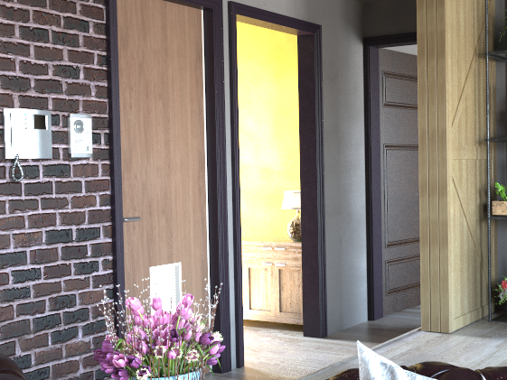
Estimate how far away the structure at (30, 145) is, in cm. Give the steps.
Opposite edges: (16, 108), (18, 181)
True size ~ 37.5 cm
Size in the image = sqrt((18 - 16)**2 + (181 - 108)**2) = 73 px
Focal length ~ 800 px
Depth = focal length * true size / size in the image = 800 * 37.5 / 73 = 411.0 cm
